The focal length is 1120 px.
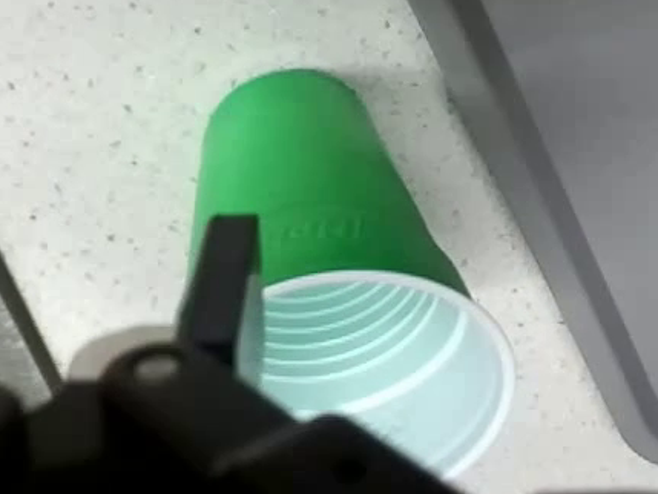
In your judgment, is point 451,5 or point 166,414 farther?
point 451,5

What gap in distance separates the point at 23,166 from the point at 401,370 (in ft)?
0.46

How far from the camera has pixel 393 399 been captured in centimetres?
33.2

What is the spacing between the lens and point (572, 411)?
487mm

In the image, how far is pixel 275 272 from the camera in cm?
26.4

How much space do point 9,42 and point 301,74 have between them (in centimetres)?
9.0

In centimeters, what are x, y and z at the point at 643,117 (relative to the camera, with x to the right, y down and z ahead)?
(11.0, -4.6, 38.8)

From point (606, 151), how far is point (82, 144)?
0.18 m

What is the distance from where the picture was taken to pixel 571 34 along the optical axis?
361mm

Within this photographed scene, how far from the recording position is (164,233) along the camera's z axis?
396 mm

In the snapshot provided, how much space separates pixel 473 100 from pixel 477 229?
6.0 centimetres

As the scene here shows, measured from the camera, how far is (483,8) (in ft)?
1.15

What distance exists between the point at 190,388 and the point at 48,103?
0.861 feet

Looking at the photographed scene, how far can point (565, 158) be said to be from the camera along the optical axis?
1.295ft

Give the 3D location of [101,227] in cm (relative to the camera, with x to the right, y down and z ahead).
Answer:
(-7.8, -0.7, 39.0)

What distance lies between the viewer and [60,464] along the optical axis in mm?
113

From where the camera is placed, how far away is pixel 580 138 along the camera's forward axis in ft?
1.28

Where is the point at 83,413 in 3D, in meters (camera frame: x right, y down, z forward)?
(-0.026, 0.017, 0.120)

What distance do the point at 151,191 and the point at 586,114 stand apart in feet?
0.50
